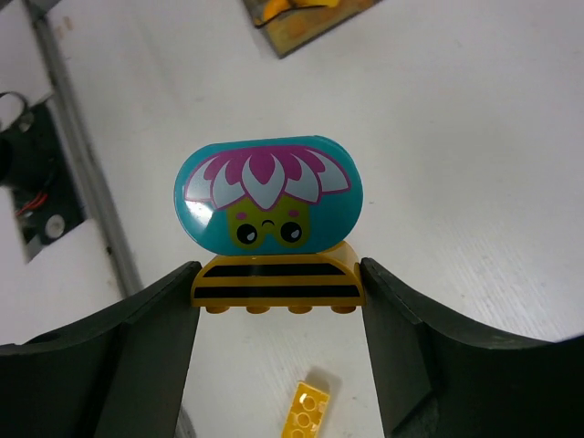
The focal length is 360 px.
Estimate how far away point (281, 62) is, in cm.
40.3
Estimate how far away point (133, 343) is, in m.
0.084
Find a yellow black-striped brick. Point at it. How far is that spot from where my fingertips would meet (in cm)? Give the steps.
Where the fingertips would meet: pixel (281, 268), depth ≈ 14.9 cm
Yellow black-striped brick: pixel (276, 284), depth ≈ 12.4 cm
Forward = object depth − fingertip depth = 12.4 − 14.9 = -2.5 cm
Right of the fingertips ≈ -0.1 cm
Down from the fingertips ≈ 0.2 cm
Total distance = √(forward² + right² + down²) = √((-2.5)² + (-0.1)² + 0.2²) = 2.5 cm
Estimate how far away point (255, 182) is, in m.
0.117
